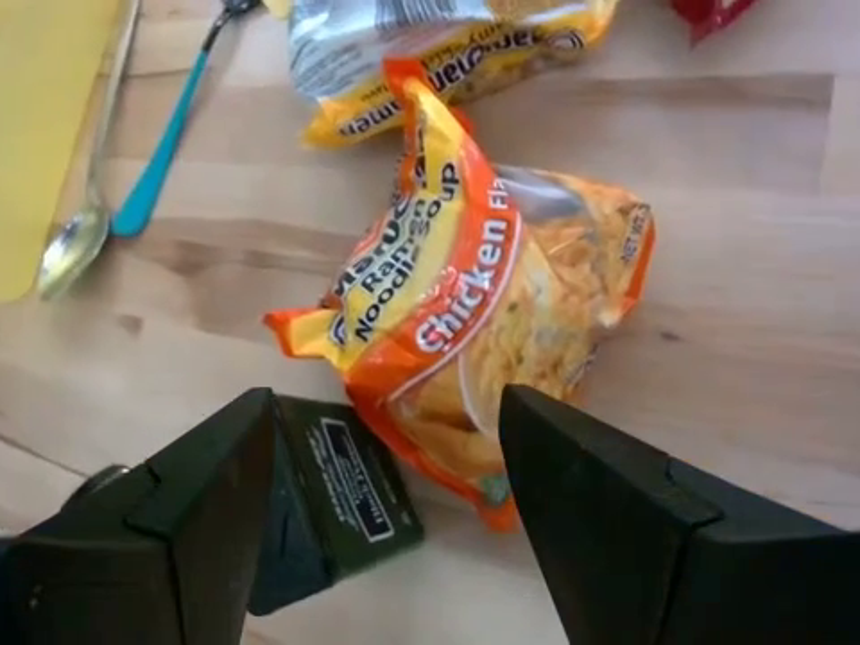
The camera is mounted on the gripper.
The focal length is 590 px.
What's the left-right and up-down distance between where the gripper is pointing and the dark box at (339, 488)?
Left by 1.2 centimetres and down by 5.9 centimetres
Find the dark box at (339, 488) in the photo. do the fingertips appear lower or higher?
Higher
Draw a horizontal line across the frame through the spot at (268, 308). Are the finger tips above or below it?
Below
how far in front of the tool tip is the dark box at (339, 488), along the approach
Roughly 5.9 centimetres
